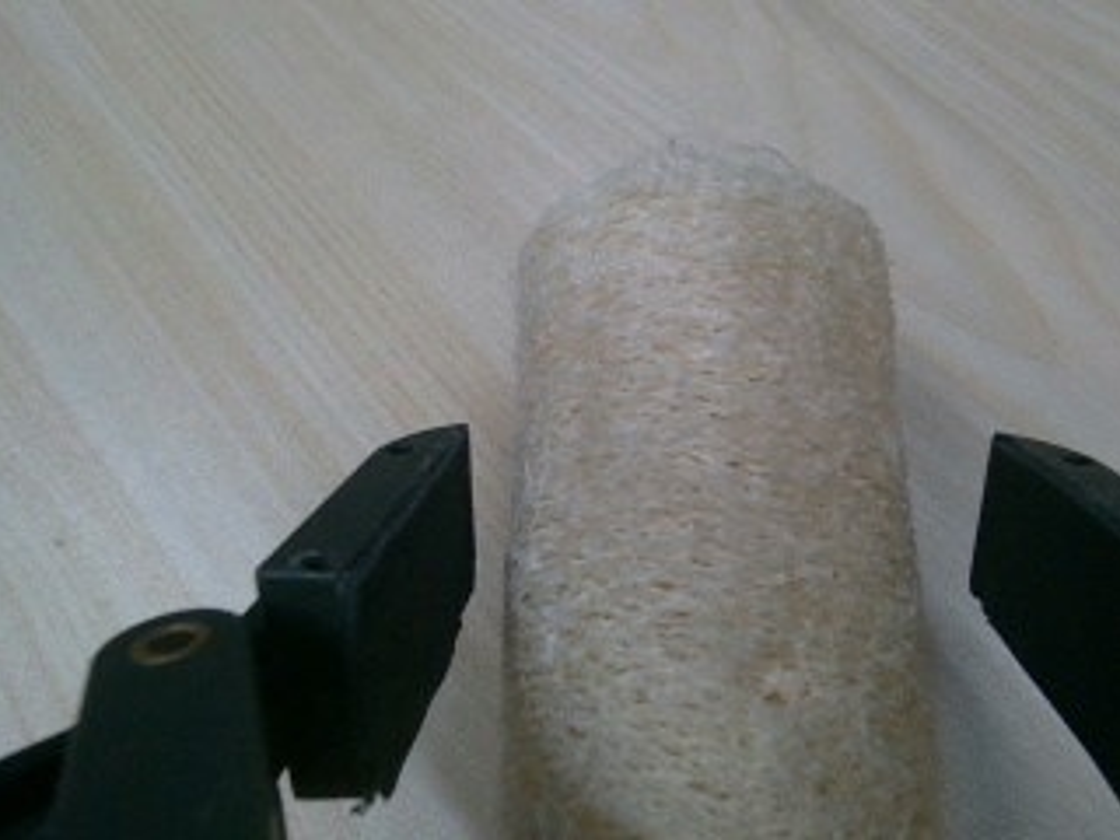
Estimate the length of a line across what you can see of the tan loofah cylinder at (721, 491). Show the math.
Actual size ~ 4.3 cm
Edges: (519, 491), (904, 491)
Size in pixels = 904 - 519 = 385 px
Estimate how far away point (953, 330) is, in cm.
13.4
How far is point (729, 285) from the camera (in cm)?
8.2
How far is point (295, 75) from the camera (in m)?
0.152
